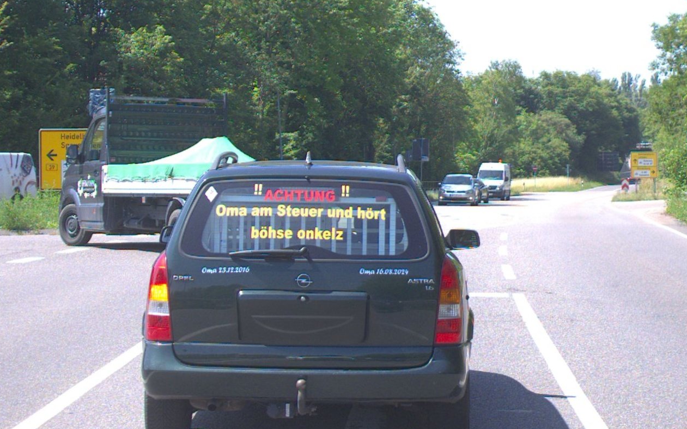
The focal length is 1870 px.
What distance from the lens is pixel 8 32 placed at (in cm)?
6038

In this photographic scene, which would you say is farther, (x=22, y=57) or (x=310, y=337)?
(x=22, y=57)

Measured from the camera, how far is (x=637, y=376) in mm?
12789

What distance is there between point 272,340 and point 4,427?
219 cm

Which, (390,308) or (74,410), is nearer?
(390,308)

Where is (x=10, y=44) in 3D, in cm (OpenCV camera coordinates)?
(-1072, -542, 6026)

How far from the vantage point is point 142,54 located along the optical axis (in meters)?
71.5

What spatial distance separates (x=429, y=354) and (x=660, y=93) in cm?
7168

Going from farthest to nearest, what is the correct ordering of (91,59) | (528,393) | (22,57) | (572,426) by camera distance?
(91,59) > (22,57) > (528,393) > (572,426)

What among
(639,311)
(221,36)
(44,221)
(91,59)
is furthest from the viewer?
(221,36)

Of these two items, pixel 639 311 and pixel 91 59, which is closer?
pixel 639 311

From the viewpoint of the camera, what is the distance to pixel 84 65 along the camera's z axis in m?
68.6

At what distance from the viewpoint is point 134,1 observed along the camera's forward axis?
73665 millimetres

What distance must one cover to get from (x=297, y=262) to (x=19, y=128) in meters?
54.8

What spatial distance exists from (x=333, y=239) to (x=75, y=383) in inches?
124

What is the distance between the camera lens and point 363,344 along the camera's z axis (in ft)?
28.7

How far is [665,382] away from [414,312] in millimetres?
4158

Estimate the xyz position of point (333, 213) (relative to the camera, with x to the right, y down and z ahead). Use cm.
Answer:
(-5, -1, 963)

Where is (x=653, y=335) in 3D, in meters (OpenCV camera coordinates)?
(2.63, 1.02, 15.80)

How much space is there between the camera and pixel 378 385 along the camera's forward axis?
28.4 ft

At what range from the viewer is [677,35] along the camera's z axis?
77.9 metres

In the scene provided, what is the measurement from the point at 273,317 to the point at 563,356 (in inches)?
217

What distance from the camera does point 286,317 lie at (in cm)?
880
